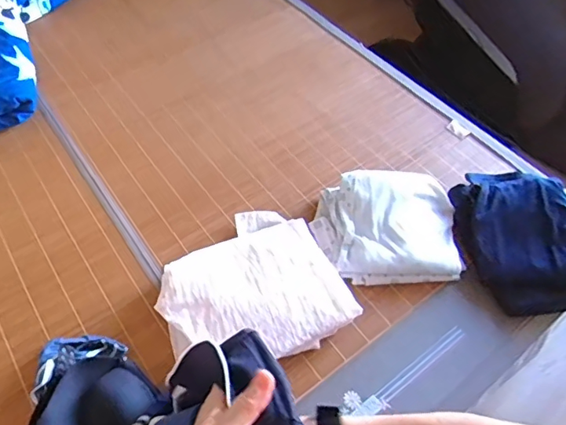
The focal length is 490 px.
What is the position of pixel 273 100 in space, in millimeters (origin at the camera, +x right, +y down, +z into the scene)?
(-27, -301, 1287)

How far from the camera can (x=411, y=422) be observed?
45.7cm

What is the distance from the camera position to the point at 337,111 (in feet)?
4.252

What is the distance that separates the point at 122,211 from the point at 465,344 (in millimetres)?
750

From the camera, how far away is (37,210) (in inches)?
39.77

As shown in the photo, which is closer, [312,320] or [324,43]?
[312,320]

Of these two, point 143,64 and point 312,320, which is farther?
point 143,64

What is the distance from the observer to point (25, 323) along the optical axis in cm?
87.5

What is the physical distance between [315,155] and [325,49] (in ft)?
1.369

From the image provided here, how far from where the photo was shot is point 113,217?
3.368 feet

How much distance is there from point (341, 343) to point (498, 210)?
442 mm

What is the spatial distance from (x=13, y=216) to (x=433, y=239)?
88.7cm

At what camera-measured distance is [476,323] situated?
104.6cm

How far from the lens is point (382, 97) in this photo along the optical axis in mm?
1366

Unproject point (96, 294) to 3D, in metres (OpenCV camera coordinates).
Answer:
(-0.362, 0.157, 0.927)

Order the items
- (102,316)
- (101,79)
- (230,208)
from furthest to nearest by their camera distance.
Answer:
(101,79) → (230,208) → (102,316)

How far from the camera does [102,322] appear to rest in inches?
35.34

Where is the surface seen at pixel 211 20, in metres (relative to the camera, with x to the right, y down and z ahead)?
(-0.236, -0.634, 1.545)

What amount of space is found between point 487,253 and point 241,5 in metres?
1.087

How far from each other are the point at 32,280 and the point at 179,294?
0.987 ft

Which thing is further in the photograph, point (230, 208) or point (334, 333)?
point (230, 208)

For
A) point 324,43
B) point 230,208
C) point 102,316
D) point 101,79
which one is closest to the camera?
point 102,316

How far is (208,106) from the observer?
126.1 cm
